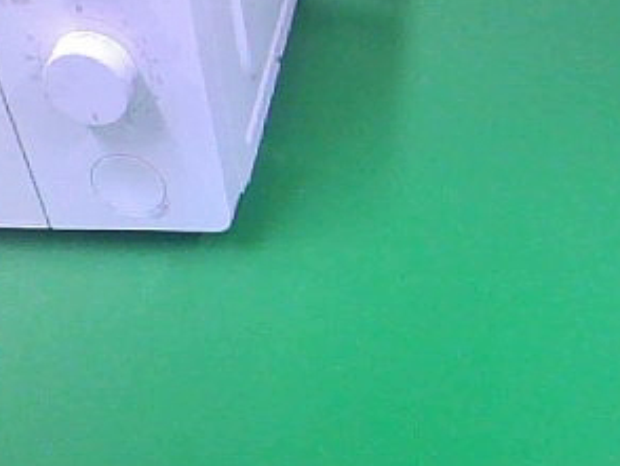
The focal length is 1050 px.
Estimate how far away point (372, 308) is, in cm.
50.6
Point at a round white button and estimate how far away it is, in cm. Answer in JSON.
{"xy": [91, 72], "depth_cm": 43.9}
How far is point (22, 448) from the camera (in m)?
0.454
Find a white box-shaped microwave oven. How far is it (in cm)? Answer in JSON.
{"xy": [24, 72], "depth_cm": 45.6}
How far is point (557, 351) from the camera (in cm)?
48.6
